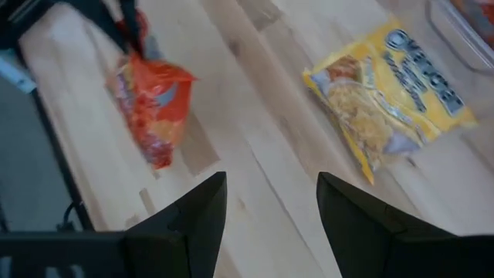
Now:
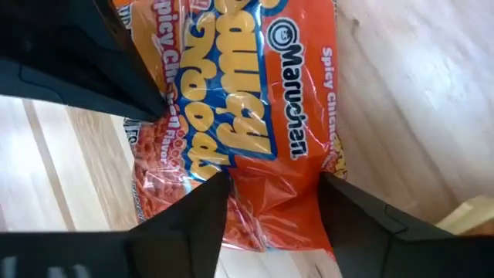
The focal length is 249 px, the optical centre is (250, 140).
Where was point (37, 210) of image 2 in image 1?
[116, 144]
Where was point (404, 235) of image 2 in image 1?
on the gripper
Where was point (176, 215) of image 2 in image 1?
on the gripper
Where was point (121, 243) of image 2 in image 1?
on the gripper
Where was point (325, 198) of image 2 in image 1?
on the gripper
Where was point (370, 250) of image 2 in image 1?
on the gripper
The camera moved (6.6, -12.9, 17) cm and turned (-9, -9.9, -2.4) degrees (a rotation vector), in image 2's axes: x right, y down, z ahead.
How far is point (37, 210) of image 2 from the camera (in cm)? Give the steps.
Match in image 1: (116, 144)
Lens distortion: small
Corrected for the turn = (116, 144) rotated by (9, 9.9, 2.4) degrees = (167, 101)
Disparity in x = 167 - 37 = 130 px
Pixels from centre = 167 - 250 = -83 px
Depth = (focal length * move right - pixels from centre * move ahead) / disparity = (249 * 6.6 - (-83) * 17) / 130 = (1643.4 - (-1411)) / 130 = 3054.4 / 130 = 23.5 cm
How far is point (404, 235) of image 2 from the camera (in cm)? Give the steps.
Match in image 1: it moves with the camera, so can't triangulate
Estimated depth ~ 5.6 cm
